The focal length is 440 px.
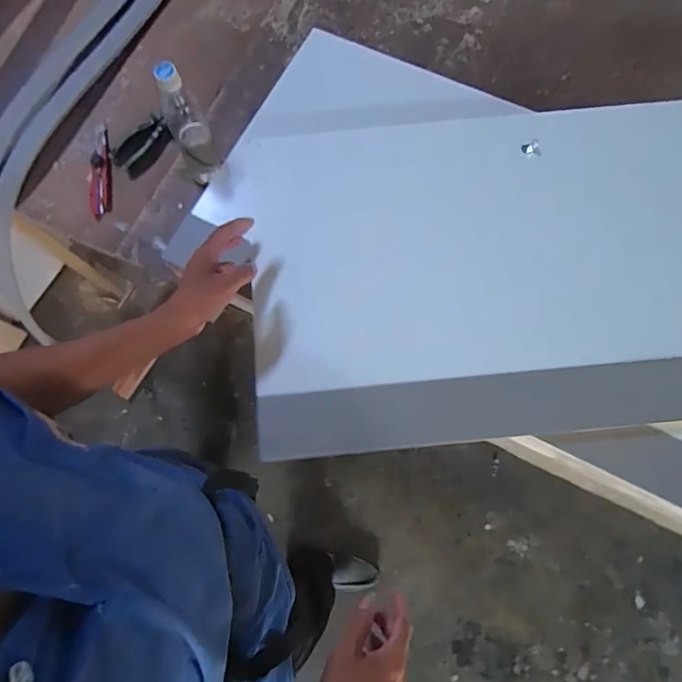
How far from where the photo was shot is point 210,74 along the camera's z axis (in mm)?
905

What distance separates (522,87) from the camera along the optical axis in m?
0.787

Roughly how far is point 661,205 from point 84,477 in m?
0.733

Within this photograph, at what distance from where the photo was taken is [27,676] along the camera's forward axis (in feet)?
0.598

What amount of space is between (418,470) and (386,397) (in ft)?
2.672

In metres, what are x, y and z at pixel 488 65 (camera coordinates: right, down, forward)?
(0.257, -0.478, 0.786)

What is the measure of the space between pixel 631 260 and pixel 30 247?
1600 millimetres

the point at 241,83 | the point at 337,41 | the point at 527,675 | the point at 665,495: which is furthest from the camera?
the point at 527,675

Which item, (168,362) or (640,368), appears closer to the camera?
(640,368)

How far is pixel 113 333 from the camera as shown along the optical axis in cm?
47.4

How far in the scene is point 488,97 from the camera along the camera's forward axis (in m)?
0.695

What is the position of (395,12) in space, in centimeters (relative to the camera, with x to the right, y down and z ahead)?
(10.2, -60.9, 84.0)

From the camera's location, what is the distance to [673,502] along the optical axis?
529mm

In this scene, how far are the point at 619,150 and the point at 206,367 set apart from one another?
1.218 m

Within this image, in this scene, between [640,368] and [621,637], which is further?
[621,637]

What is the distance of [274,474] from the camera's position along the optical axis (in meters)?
1.352

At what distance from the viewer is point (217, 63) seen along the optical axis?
89.5 cm

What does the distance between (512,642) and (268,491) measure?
0.811 meters

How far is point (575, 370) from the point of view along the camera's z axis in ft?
1.808

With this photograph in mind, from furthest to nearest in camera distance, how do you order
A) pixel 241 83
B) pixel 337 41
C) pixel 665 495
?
pixel 241 83 > pixel 337 41 > pixel 665 495

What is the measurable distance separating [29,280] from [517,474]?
1634 mm

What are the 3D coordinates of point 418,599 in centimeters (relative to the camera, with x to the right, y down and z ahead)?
(22.2, 74.8, 124.5)

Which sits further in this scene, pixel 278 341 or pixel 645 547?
pixel 645 547
